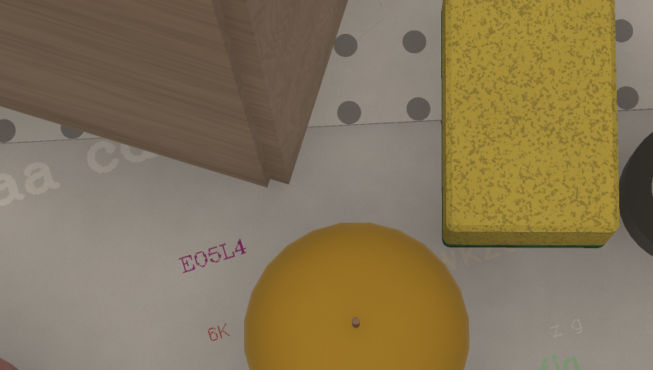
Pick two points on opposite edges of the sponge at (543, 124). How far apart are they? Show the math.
Real size ≈ 6.1 cm
Edge pixels: (441, 124), (617, 124)
Apparent size = 617 − 441 = 176 px
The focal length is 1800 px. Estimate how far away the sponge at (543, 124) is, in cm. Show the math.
Depth = focal length × real size ÷ apparent size = 1800 × 6.1 ÷ 176 = 62.4 cm
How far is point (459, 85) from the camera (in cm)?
63.4
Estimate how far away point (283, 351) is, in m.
0.595
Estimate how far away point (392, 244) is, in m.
0.606
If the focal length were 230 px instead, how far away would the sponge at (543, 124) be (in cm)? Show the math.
Depth = focal length × real size ÷ apparent size = 230 × 6.1 ÷ 176 = 8.0 cm
